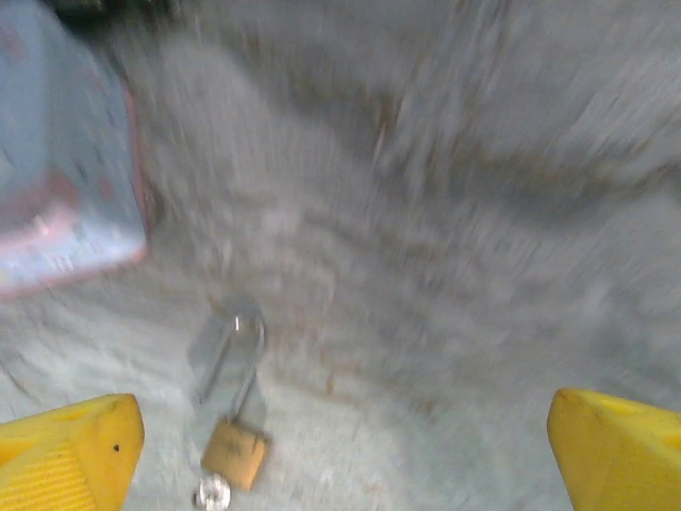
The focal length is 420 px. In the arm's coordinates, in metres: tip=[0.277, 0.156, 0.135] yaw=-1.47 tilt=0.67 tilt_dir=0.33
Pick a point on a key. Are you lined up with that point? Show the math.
Key: at (213, 492)
Spot straight below the gripper: (389, 374)
Offset right in the image: about -0.096 m
Offset up in the image: about -0.061 m
Image right, in the arm's axes = (cos(yaw), sin(yaw)) = (cos(-1.47), sin(-1.47)) = (0.101, -0.995)
Image up, in the arm's axes = (-sin(yaw), cos(yaw)) = (0.995, 0.101)
Move = offset right * image right + offset up * image up = -0.096 * (0.101, -0.995) + (-0.061) * (0.995, 0.101) = (-0.070, 0.089) m
Goal = tip + move = (0.277, 0.156) + (-0.070, 0.089) = (0.207, 0.245) m
Length of the move = sqrt((-0.070)^2 + 0.089^2) = 0.113 m
Lined up (within 0.02 m)? 0.113 >= 0.02, so no
